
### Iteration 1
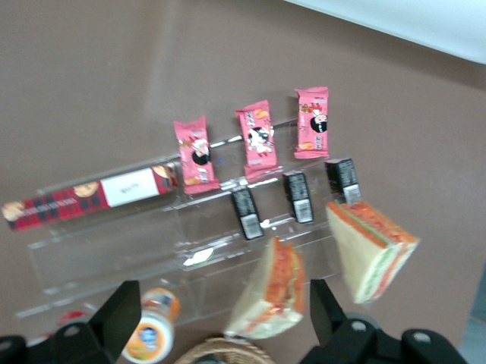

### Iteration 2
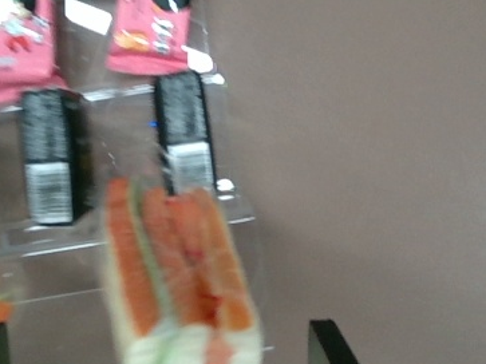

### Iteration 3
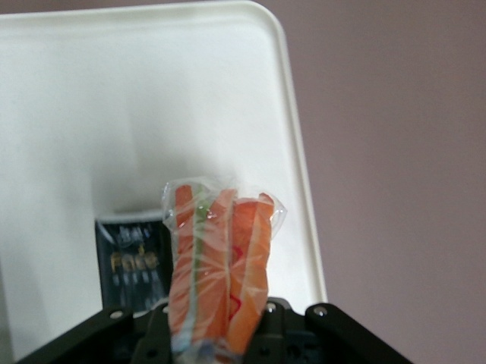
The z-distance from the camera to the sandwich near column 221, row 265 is eleven centimetres.
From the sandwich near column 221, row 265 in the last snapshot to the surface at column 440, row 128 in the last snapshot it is twenty-eight centimetres.
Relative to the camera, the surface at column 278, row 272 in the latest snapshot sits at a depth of twenty-five centimetres.
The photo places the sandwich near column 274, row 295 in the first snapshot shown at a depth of thirty-two centimetres.
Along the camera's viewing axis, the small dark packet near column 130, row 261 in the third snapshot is twenty-one centimetres out.
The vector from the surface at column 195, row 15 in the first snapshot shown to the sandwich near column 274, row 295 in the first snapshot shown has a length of forty-nine centimetres.
